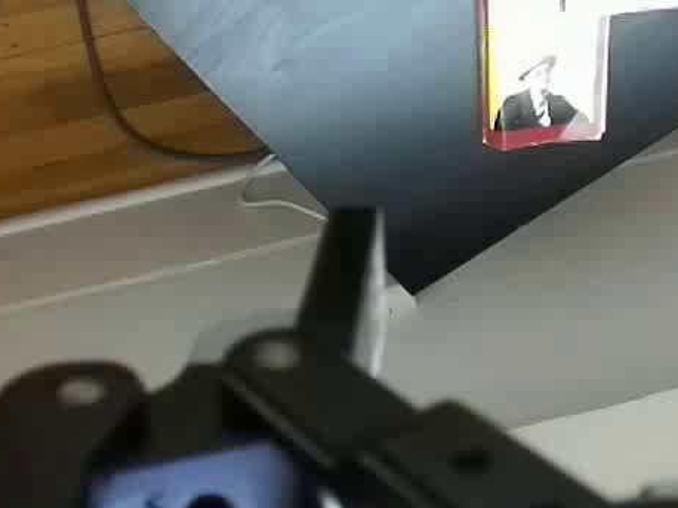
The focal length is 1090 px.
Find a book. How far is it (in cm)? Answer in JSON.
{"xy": [541, 43], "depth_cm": 88.1}
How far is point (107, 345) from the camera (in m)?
1.270
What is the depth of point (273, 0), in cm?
84.0
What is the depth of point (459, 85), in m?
0.906
